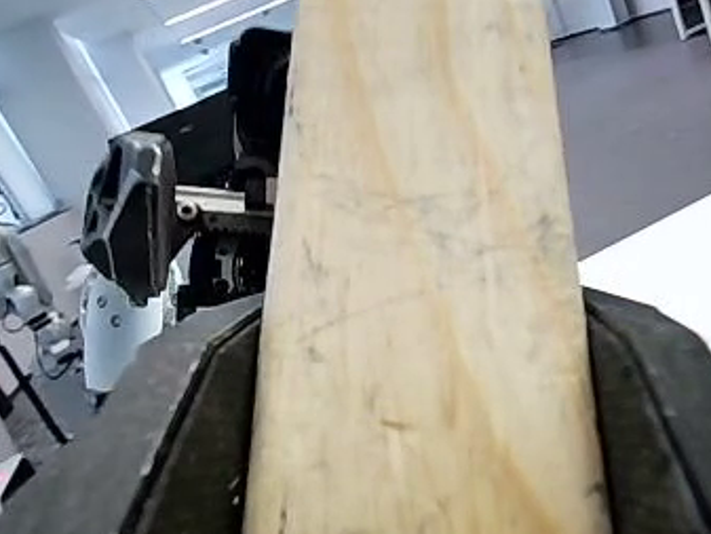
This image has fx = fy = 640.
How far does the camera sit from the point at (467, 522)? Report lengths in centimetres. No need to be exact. approx. 7 centimetres
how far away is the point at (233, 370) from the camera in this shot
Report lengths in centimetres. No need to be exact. approx. 8 centimetres
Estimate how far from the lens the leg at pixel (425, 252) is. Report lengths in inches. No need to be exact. approx. 3 inches
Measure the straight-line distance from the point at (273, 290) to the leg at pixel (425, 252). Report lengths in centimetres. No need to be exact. approx. 2 centimetres
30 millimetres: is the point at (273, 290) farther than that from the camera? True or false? true
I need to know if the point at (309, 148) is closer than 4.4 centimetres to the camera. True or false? false
